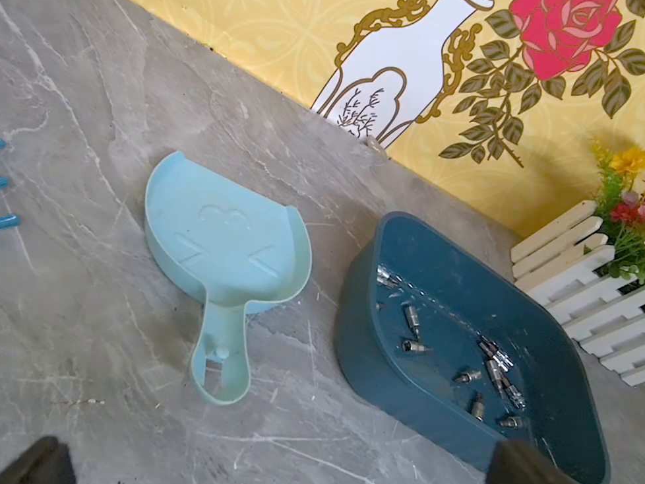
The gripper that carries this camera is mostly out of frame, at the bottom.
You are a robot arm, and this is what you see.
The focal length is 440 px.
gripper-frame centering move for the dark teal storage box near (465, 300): Right: 19.6 centimetres, down: 19.0 centimetres
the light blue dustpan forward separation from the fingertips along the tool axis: 25.8 centimetres
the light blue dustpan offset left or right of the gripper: Left: 3.8 centimetres
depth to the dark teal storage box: 45.1 centimetres
